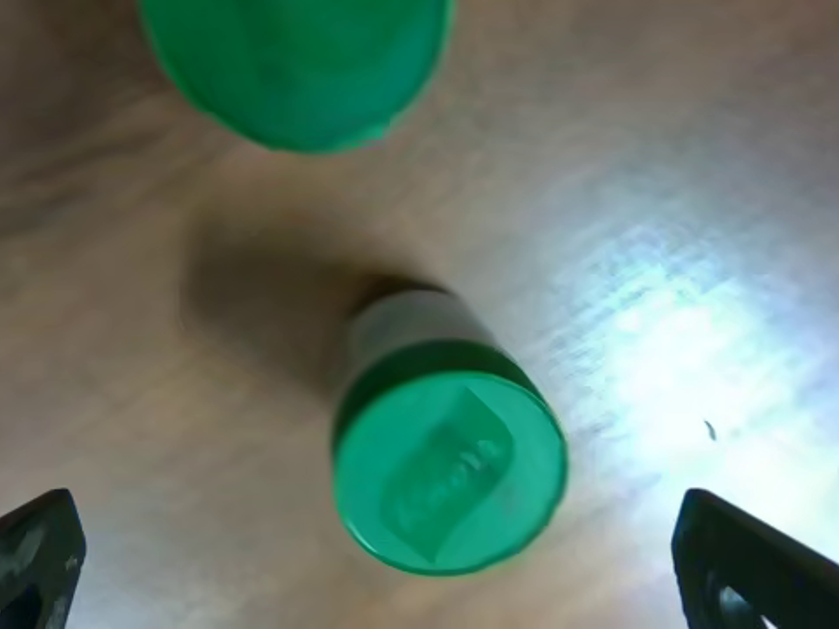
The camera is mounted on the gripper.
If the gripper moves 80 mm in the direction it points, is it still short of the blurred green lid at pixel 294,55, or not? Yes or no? No.
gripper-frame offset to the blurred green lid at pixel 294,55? Move 2.0 cm to the left, 7.1 cm up and 6.1 cm forward.
